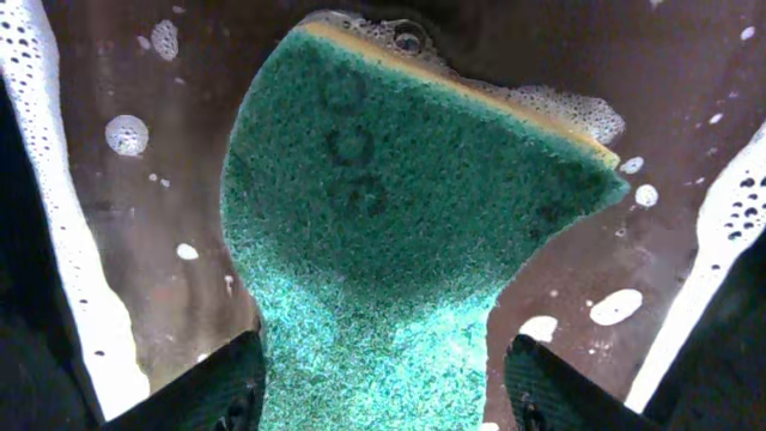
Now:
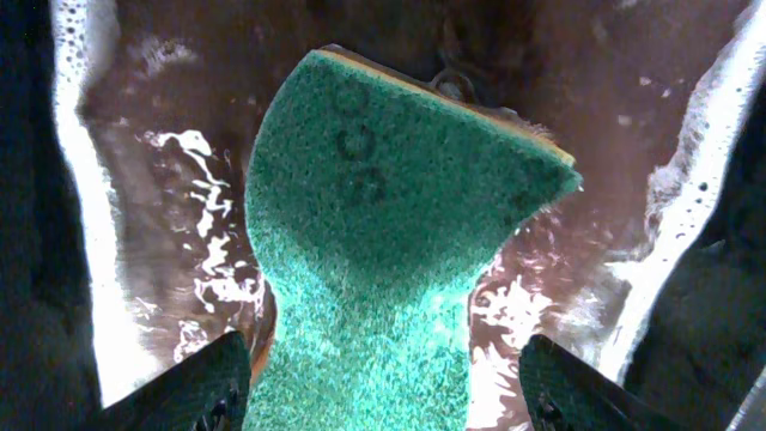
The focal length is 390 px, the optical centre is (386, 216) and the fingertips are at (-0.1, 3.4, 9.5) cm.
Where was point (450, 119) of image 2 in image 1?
[467, 117]
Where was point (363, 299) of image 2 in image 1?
[360, 317]
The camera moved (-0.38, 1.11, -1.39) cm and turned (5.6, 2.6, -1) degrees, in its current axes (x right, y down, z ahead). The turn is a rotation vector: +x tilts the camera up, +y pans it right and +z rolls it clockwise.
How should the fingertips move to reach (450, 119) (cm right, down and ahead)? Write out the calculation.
Match in image 1: (467, 117)
Lens distortion: small
Without the rotation = (467, 117) rotated by (-5.6, -2.6, 1) degrees = (449, 159)
Shift in y = 159 - 119 = 40 px
Pixels from centre = 159 - 216 = -57 px
Depth = (focal length * move down - pixels from centre * move ahead) / shift = (390 * 1.11 - (-57) * (-1.39)) / 40 = (432.9 - 79.23) / 40 = 353.67 / 40 = 8.8 cm
Right of the camera = (x - centre x) * depth / focal length = (450 - 386) * 8.8 / 390 = 1.4 cm
Down from the camera = (y - centre y) * depth / focal length = (119 - 216) * 8.8 / 390 = -2.2 cm
Offset = (right, down, depth) - fingertips = (1.4, -2.2, 8.8) - (-0.1, 3.4, 9.5) = (1.5, -5.6, -0.7) cm
Between the fingers? no
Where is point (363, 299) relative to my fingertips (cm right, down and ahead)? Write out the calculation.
Match in image 1: (360, 317)
Lens distortion: small
Without the rotation = (360, 317) rotated by (-5.6, -2.6, 1) degrees = (339, 359)
Shift in y = 359 - 299 = 60 px
Pixels from centre = 359 - 216 = 143 px
Depth = (focal length * move down - pixels from centre * move ahead) / shift = (390 * 1.11 - 143 * (-1.39)) / 60 = (432.9 - (-198.77)) / 60 = 631.67 / 60 = 10.5 cm
Right of the camera = (x - centre x) * depth / focal length = (363 - 386) * 10.5 / 390 = -0.6 cm
Down from the camera = (y - centre y) * depth / focal length = (299 - 216) * 10.5 / 390 = 2.2 cm
Offset = (right, down, depth) - fingertips = (-0.6, 2.2, 10.5) - (-0.1, 3.4, 9.5) = (-0.5, -1.2, 1.0) cm
Between the fingers? maybe
